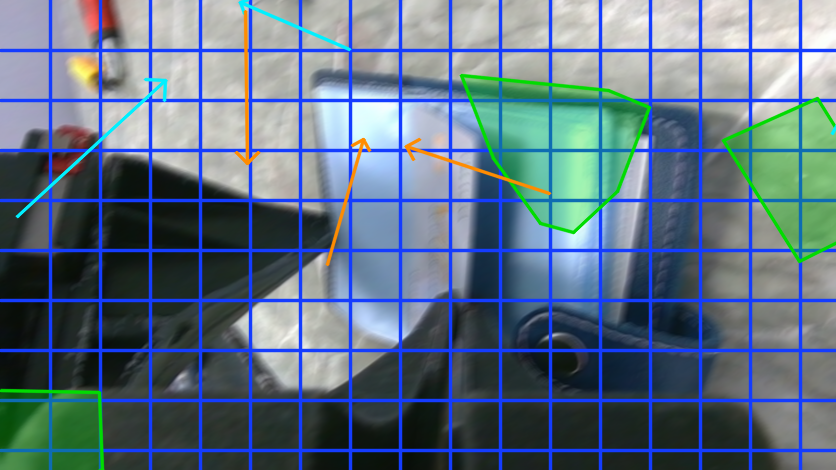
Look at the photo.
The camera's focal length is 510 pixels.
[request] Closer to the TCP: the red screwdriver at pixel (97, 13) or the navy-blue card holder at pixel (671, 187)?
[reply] The navy-blue card holder.
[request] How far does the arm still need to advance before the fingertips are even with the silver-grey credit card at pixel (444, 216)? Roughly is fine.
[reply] 21 millimetres.
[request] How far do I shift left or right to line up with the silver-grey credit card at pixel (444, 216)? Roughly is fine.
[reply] Left: 5 millimetres.
